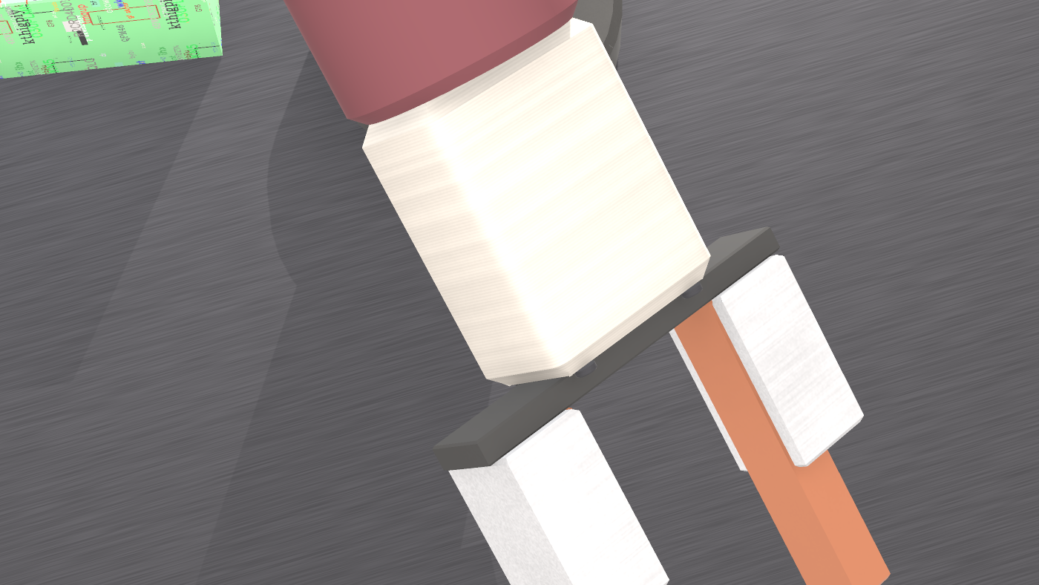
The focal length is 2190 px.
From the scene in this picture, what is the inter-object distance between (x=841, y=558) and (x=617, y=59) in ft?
1.651

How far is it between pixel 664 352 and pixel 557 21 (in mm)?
481

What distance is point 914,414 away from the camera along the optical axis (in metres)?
0.902

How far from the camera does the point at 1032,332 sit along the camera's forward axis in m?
0.915

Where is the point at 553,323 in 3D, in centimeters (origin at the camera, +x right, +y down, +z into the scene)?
(0.7, 0.6, 44.5)

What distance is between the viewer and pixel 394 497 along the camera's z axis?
0.892 m

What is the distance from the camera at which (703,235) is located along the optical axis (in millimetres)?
933

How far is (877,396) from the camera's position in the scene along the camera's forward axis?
0.905 metres

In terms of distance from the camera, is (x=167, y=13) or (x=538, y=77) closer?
(x=538, y=77)

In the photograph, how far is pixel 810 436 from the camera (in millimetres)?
485

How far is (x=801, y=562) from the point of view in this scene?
0.501 meters

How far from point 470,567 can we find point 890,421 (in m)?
0.183

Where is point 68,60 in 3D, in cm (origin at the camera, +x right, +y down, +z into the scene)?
(-19.7, -10.2, 95.7)

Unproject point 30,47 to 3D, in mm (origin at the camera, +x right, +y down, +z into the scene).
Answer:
(-211, -106, 943)

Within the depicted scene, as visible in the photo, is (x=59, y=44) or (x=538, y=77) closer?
(x=538, y=77)

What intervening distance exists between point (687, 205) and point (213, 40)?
0.219 m

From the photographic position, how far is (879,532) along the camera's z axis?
883 millimetres

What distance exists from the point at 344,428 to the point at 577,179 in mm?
464

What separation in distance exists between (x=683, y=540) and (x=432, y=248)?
448mm

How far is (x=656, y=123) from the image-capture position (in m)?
0.954

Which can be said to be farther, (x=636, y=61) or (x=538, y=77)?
(x=636, y=61)
